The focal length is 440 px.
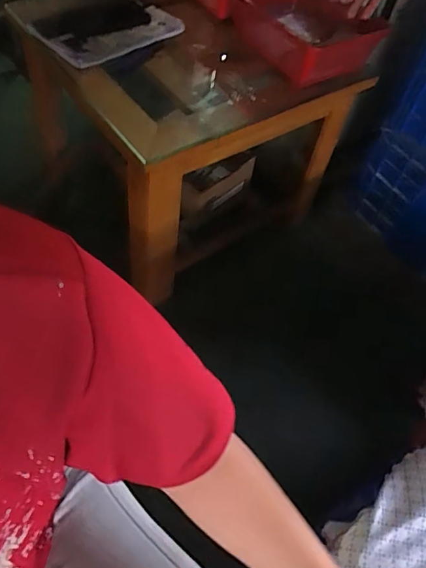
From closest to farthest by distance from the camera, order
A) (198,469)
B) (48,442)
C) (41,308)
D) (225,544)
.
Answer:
(41,308) < (48,442) < (198,469) < (225,544)

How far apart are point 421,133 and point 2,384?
89.5cm

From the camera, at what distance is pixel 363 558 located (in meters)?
0.48

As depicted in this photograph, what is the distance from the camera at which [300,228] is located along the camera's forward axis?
1.12 metres

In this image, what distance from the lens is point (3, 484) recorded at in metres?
0.23

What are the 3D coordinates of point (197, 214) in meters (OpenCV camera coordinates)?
(-0.036, -0.165, 1.026)

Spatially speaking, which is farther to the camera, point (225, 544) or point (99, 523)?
point (99, 523)

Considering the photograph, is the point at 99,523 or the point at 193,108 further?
the point at 193,108

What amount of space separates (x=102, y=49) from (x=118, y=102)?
146 mm

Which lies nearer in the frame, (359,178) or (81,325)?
(81,325)

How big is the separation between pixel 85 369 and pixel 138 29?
2.693ft

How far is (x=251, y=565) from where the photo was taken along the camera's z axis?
0.38 metres

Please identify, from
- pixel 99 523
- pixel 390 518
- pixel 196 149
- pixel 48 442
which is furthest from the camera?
pixel 196 149

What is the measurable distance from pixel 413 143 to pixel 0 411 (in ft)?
2.97

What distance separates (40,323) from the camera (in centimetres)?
17.5

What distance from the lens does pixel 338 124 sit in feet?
3.07

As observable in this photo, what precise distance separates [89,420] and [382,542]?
42.1cm

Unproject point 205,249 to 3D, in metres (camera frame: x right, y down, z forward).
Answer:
(-0.019, -0.087, 1.085)

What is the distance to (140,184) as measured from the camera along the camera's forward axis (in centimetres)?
70.7

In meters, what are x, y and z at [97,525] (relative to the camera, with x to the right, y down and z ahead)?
(-0.114, 0.237, 0.450)

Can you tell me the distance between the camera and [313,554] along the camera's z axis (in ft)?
1.21

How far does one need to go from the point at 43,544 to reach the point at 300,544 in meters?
0.20

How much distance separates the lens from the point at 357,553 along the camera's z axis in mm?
483
